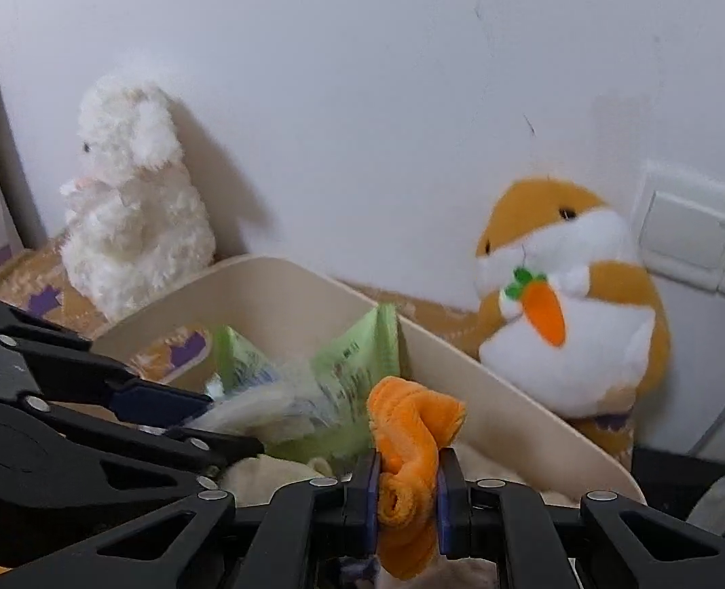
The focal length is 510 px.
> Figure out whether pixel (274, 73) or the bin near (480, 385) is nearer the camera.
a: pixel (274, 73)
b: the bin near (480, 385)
b
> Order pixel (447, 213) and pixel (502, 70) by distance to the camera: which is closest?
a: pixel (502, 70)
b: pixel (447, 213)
a
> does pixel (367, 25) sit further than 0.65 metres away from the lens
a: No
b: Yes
a
